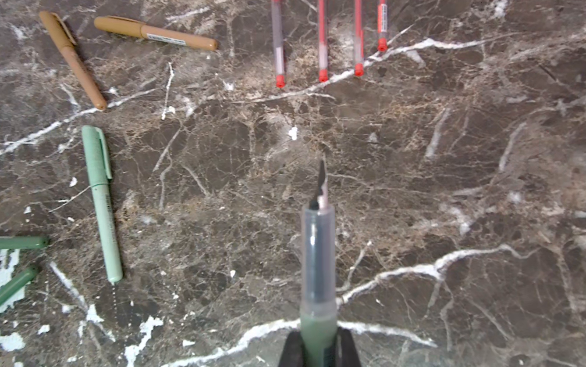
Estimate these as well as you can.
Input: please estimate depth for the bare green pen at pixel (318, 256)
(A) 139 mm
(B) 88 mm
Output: B
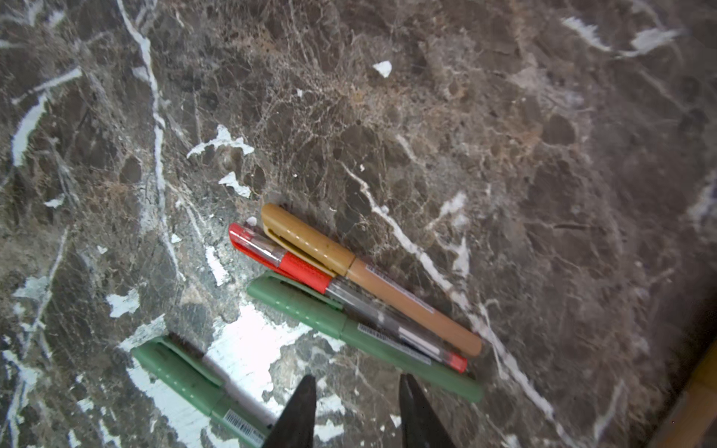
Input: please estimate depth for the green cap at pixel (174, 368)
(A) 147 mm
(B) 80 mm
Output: A
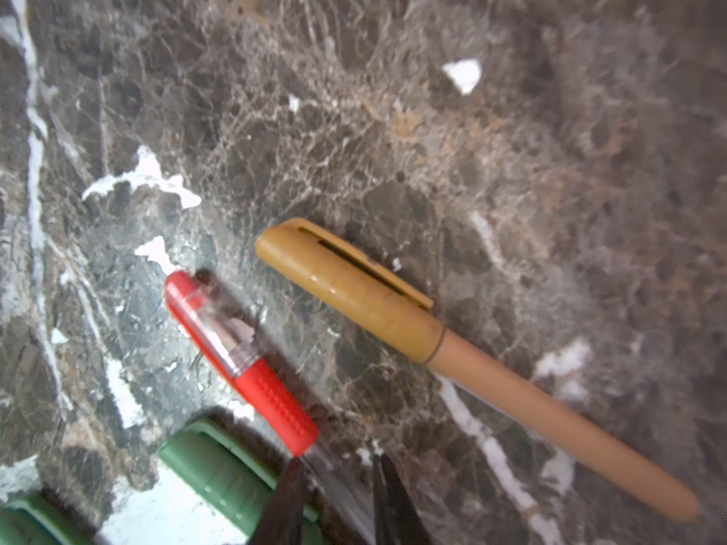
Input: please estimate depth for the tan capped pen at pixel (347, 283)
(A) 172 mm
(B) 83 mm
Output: B
